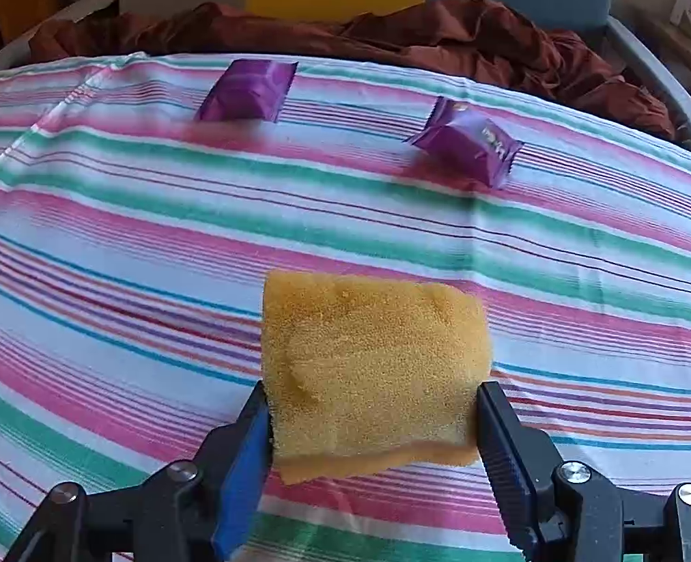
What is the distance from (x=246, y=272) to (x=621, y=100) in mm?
492

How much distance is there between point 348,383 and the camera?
0.362 ft

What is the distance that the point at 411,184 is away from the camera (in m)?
0.231

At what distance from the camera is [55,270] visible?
0.180 metres

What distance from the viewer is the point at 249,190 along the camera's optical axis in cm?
22.3

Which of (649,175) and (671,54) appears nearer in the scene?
(649,175)

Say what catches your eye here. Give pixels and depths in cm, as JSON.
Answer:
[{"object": "yellow sponge", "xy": [372, 369], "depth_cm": 11.3}]

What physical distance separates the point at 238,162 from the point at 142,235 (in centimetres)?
7.3

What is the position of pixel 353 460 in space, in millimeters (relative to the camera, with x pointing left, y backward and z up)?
(-2, -104, -48)

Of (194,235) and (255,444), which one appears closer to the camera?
(255,444)

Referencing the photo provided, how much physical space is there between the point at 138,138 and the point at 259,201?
11.6 cm

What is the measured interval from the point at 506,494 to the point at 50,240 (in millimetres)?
240

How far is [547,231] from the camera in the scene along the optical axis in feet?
0.707

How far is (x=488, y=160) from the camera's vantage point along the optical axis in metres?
0.221

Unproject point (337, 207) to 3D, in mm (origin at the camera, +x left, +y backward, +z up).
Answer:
(4, -217, 38)

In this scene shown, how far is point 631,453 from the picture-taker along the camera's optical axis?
13.7 centimetres

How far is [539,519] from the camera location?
0.216 ft
